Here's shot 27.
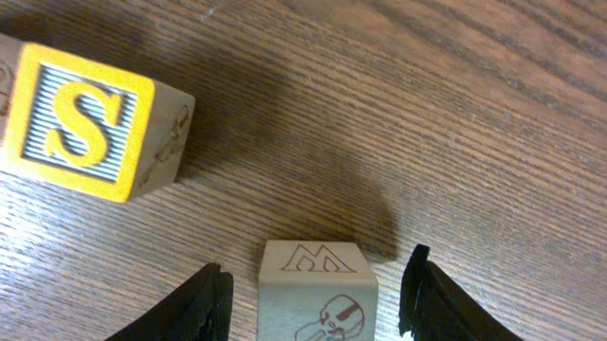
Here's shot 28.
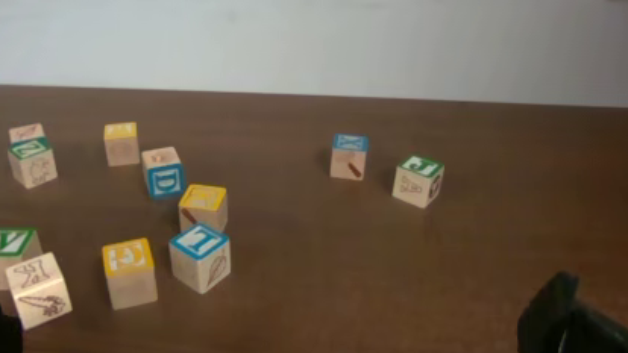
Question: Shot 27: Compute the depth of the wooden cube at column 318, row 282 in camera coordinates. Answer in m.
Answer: The wooden cube at column 318, row 282 appears at a camera distance of 0.078m.

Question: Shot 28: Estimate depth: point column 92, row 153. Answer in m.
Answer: The distance from the camera to point column 92, row 153 is 0.476m.

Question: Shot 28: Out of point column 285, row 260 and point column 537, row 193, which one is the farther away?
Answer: Of point column 285, row 260 and point column 537, row 193, the more remote from the camera is point column 537, row 193.

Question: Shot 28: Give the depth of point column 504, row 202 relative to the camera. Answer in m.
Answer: Point column 504, row 202 sits 0.456m from the camera.

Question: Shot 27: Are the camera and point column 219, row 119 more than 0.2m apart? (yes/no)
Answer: No

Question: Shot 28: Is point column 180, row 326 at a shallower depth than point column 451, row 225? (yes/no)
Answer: Yes

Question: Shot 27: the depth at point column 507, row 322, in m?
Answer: The scene depth at point column 507, row 322 is 0.114m.

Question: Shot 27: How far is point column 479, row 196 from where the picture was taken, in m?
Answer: The range from the camera to point column 479, row 196 is 0.108m.

